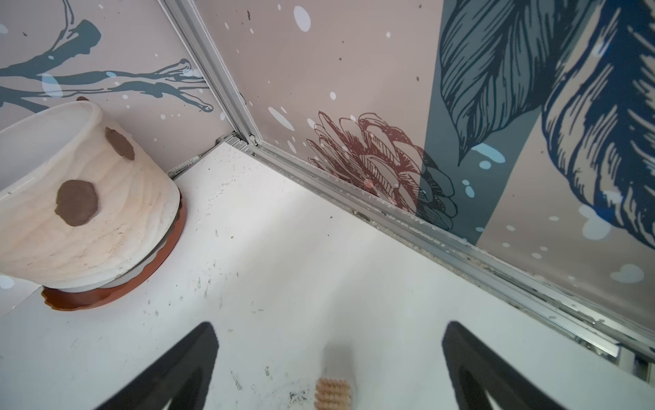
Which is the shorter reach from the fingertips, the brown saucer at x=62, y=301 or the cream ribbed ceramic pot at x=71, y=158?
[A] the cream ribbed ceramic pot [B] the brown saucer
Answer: A
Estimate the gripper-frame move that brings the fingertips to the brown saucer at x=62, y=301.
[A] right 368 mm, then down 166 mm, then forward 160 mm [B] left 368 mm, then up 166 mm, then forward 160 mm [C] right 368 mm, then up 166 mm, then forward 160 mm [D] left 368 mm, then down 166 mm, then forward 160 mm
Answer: D
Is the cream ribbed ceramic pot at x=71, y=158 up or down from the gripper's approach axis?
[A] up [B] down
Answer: A
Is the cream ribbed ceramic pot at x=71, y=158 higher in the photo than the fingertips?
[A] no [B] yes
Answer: B
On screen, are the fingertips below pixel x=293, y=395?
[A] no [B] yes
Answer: A
